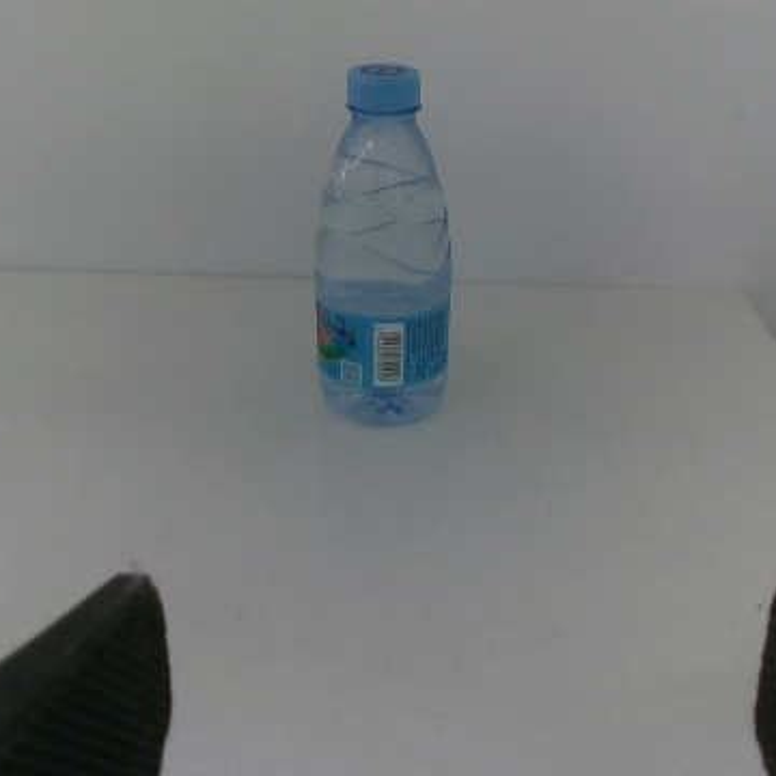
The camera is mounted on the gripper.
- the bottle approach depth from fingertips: 0.335 metres
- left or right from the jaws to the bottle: left
